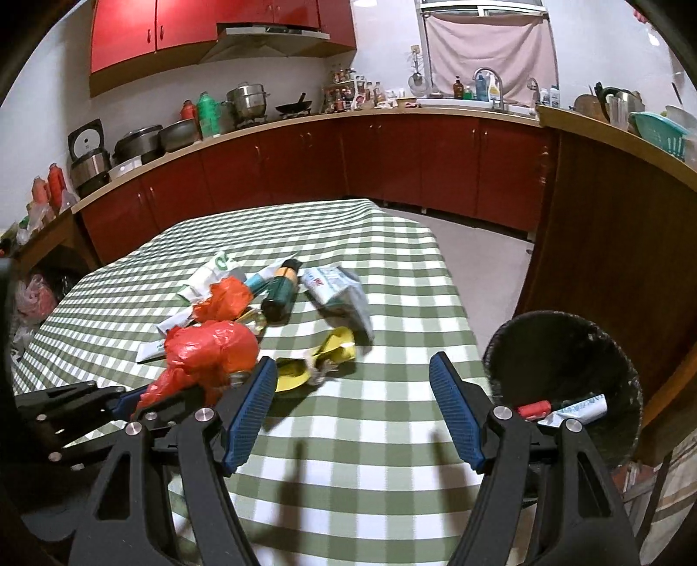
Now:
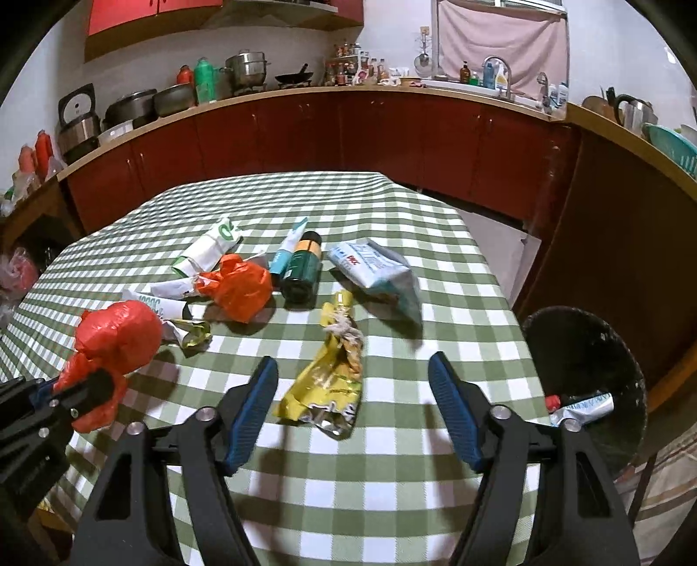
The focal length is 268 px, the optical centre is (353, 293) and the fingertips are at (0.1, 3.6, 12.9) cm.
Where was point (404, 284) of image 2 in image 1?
[346, 299]
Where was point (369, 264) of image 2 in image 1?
[331, 284]
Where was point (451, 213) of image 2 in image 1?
[423, 232]
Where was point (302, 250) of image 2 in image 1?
[278, 276]
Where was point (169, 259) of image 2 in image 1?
[175, 287]
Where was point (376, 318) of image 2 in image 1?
[334, 329]
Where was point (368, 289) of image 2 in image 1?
[326, 305]
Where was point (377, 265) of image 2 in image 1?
[339, 285]
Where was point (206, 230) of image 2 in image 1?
[206, 262]
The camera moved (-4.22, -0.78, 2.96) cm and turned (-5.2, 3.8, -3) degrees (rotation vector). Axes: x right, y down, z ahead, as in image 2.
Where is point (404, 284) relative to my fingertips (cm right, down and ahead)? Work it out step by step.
In image 1: (346, 299)
Lens distortion: small
Without the rotation = (346, 299) rotated by (5.2, -3.8, 3) degrees = (328, 274)
Parallax in x = 328 − 404 = -76 px
Pixels from centre = 328 − 353 = -25 px
Depth = (focal length × move right − pixels from centre × move ahead) / parallax = (268 × (-4.22) − (-25) × 2.96) / (-76) = (-1130.96 − (-74)) / (-76) = -1056.96 / (-76) = 13.9 cm
Right of the camera = (x − centre x) × depth / focal length = (404 − 353) × 13.9 / 268 = 2.6 cm
Down from the camera = (y − centre y) × depth / focal length = (284 − 293) × 13.9 / 268 = -0.5 cm
From the fingertips = (right, down, depth) − fingertips = (2.6, -0.5, 13.9) − (0.1, 3.6, 12.9) = (2.5, -4.1, 1.0) cm
Between the fingers? no
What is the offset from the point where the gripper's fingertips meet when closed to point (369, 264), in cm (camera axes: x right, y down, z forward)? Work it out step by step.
In image 1: (331, 284)
Lens distortion: small
Without the rotation = (331, 284) rotated by (5.2, -3.8, 3) degrees = (314, 258)
Parallax in x = 314 − 369 = -55 px
Pixels from centre = 314 − 353 = -39 px
Depth = (focal length × move right − pixels from centre × move ahead) / parallax = (268 × (-4.22) − (-39) × 2.96) / (-55) = (-1130.96 − (-115.44)) / (-55) = -1015.52 / (-55) = 18.5 cm
Right of the camera = (x − centre x) × depth / focal length = (369 − 353) × 18.5 / 268 = 1.1 cm
Down from the camera = (y − centre y) × depth / focal length = (264 − 293) × 18.5 / 268 = -2.0 cm
From the fingertips = (right, down, depth) − fingertips = (1.1, -2.0, 18.5) − (0.1, 3.6, 12.9) = (1.0, -5.6, 5.6) cm
Between the fingers? no
